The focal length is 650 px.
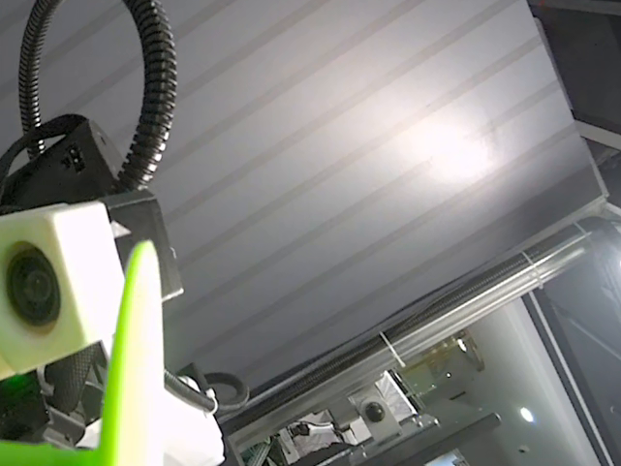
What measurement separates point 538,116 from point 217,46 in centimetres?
37.8

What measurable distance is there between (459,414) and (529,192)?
258 millimetres

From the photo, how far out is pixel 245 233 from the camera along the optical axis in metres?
0.804

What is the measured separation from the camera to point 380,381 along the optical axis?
911mm

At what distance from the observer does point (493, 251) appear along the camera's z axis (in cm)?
91.0

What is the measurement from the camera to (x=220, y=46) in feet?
2.356

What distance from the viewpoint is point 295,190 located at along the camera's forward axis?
80.5cm

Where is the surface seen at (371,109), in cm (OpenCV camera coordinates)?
(6.1, -13.2, 79.8)

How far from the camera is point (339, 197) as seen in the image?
0.824 metres

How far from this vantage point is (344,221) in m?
0.837

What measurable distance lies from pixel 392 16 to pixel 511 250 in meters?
0.315

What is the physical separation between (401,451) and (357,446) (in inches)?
4.05

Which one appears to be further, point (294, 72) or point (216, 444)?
point (294, 72)

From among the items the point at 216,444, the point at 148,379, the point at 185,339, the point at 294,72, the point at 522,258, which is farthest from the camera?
the point at 522,258

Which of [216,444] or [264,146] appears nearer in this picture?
[216,444]

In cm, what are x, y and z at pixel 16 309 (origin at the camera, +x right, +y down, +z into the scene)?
(-7.4, 1.9, 15.7)

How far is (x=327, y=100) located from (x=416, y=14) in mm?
125

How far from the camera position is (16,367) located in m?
0.159

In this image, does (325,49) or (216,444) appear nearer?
(216,444)

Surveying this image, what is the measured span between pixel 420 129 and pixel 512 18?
14.3 centimetres

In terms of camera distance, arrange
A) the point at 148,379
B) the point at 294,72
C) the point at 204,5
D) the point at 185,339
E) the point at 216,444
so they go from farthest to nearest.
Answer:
1. the point at 185,339
2. the point at 294,72
3. the point at 204,5
4. the point at 216,444
5. the point at 148,379

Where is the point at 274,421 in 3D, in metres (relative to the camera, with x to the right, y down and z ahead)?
(-0.054, 0.225, 0.885)

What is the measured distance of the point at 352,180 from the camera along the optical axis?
82.1 cm
